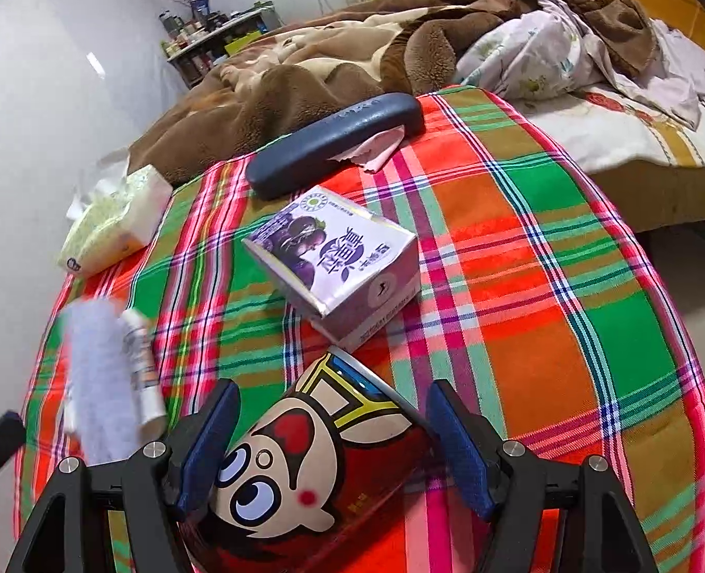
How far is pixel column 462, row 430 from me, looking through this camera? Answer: The depth of pixel column 462, row 430 is 8.1 centimetres.
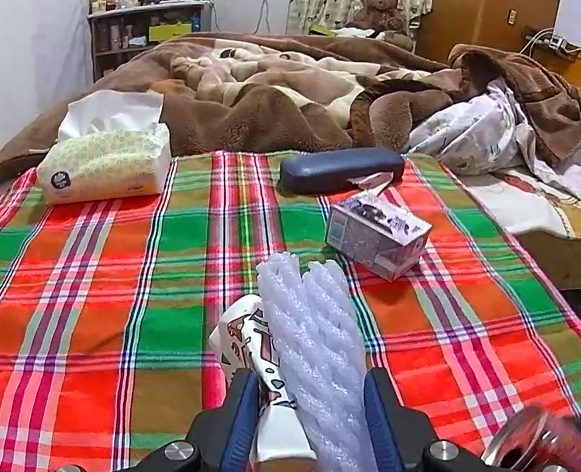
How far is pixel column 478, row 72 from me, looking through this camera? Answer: The depth of pixel column 478, row 72 is 87.2 centimetres.
